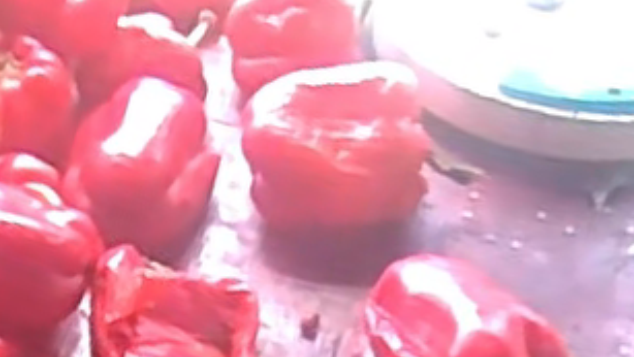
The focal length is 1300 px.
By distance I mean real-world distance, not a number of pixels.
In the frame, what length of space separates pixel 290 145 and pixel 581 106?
0.578 feet

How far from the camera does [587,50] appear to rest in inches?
30.77

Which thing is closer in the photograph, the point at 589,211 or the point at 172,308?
the point at 172,308

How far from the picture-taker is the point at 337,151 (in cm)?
67.1

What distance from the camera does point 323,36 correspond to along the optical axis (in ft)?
2.484

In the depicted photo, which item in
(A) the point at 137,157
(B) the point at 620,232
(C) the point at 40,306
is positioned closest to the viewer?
(C) the point at 40,306

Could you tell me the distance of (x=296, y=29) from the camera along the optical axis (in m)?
0.757

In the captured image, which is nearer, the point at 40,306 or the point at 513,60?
the point at 40,306

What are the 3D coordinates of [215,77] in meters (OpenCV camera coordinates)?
(-0.062, -0.062, 0.794)

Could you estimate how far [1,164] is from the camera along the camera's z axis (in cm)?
64.1

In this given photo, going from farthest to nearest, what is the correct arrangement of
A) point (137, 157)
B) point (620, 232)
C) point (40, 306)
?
point (620, 232) > point (137, 157) > point (40, 306)

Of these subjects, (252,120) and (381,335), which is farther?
(252,120)

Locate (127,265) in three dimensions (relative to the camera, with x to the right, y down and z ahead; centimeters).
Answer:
(-8.8, 4.0, 59.5)

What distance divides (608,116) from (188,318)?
0.926 ft

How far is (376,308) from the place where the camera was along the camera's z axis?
588mm

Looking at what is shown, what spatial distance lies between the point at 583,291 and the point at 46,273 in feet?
0.935

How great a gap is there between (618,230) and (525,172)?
0.194ft

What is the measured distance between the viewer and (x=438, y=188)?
0.720 metres

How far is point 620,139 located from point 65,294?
13.29 inches

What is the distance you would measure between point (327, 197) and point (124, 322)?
141 mm

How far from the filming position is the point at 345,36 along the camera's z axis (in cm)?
76.0

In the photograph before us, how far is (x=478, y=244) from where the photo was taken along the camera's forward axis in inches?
27.81

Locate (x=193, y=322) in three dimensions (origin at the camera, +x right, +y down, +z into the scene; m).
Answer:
(-0.058, 0.067, 0.600)
